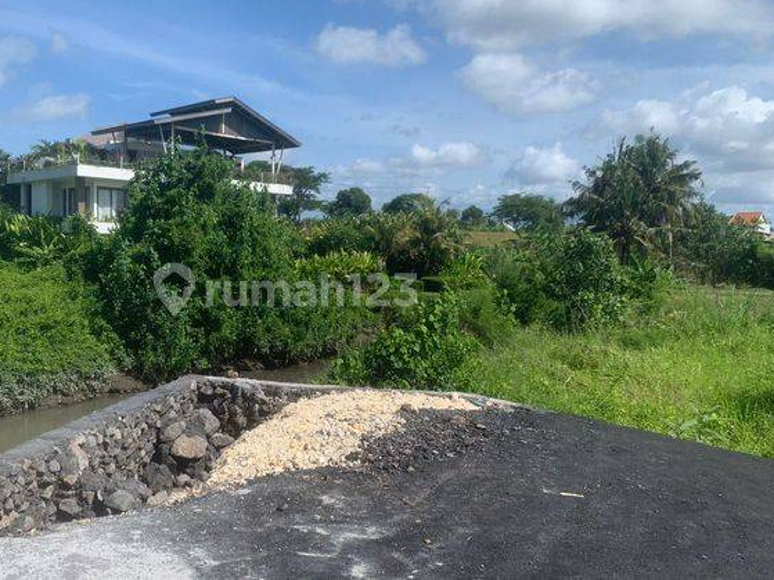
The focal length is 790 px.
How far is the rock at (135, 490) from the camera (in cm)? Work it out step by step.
Edges: (119, 481), (148, 497)
Physical size ≈ 30.3 cm
Size in pixels = √((148 − 119)² + (497 − 481)²) = 33 px
Depth = focal length × physical size / size in pixels = 790 × 30.3 / 33 = 725.4 cm
